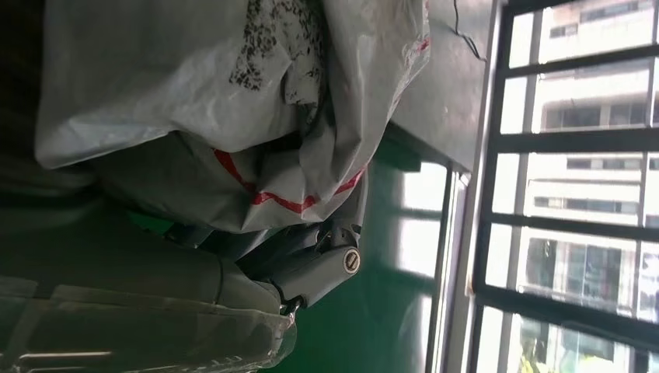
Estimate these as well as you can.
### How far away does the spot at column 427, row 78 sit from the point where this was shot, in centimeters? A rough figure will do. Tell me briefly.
It's 46 centimetres away.

